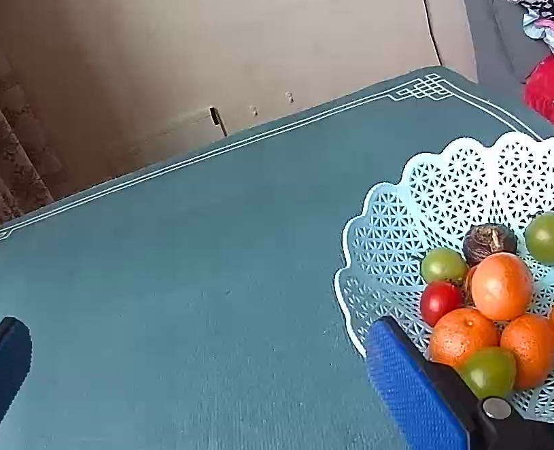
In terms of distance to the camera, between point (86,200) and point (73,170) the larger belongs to point (73,170).
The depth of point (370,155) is 16.6 inches.
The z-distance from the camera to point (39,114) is 49.7 inches.
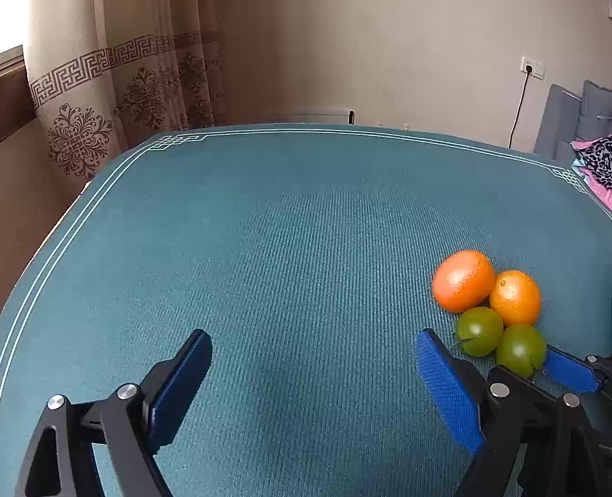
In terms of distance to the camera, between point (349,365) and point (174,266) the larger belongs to point (174,266).
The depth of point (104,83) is 13.0 inches.
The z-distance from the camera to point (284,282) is 7.1 inches.
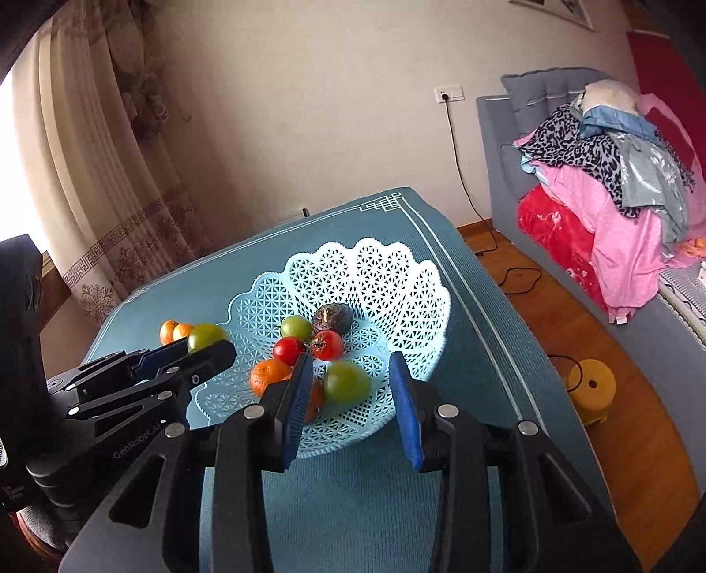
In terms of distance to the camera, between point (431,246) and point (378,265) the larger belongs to point (431,246).
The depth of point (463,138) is 50.3 inches.
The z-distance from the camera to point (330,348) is 8.7 inches.
